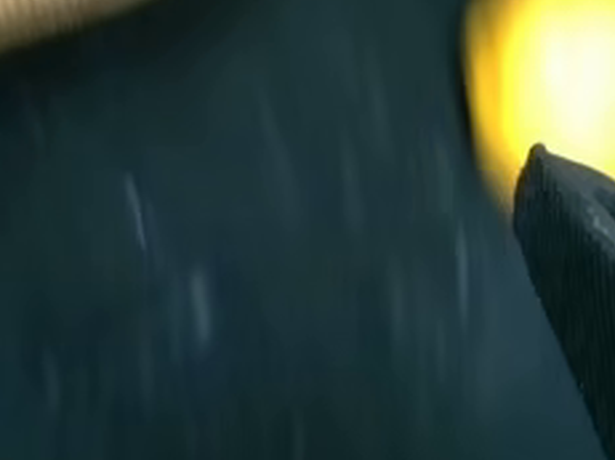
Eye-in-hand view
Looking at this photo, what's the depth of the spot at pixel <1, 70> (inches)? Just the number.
9.4
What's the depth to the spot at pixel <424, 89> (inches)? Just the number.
12.1
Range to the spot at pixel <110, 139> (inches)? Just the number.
10.1
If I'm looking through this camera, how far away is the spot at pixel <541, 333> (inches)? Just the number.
13.2
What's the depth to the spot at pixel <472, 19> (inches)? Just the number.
12.4
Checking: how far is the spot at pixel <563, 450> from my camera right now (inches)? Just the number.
13.5
